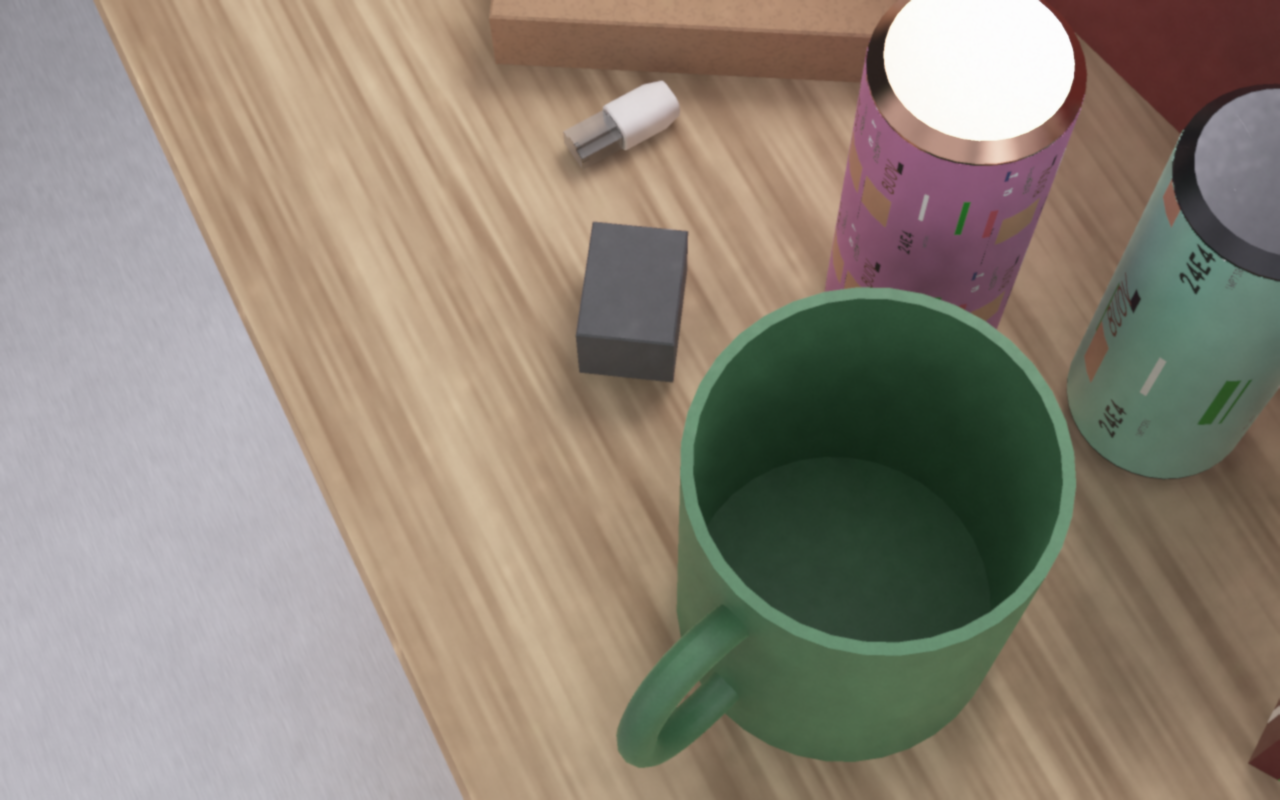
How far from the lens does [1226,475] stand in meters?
0.55

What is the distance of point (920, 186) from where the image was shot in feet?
1.50

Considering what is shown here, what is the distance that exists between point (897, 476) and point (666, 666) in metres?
0.14

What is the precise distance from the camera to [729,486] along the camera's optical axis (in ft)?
1.75

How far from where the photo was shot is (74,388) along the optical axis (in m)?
1.59

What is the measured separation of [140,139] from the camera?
1.69m

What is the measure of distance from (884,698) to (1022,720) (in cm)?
8.4

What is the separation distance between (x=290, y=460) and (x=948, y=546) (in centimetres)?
109.4

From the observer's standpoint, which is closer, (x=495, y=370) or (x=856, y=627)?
(x=856, y=627)

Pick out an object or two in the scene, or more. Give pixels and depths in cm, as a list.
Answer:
- block (632, 301): 54.3 cm
- can (955, 148): 44.1 cm

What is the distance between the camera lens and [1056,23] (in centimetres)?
45.3

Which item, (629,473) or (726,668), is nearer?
(726,668)

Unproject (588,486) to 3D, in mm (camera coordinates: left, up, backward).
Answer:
(15, -25, -550)

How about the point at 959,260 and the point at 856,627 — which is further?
the point at 856,627

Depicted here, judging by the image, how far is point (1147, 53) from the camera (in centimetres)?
58.4

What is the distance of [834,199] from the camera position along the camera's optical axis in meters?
0.59

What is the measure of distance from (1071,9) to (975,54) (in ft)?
0.56

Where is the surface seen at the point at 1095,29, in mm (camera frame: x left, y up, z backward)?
(-145, 118, -600)
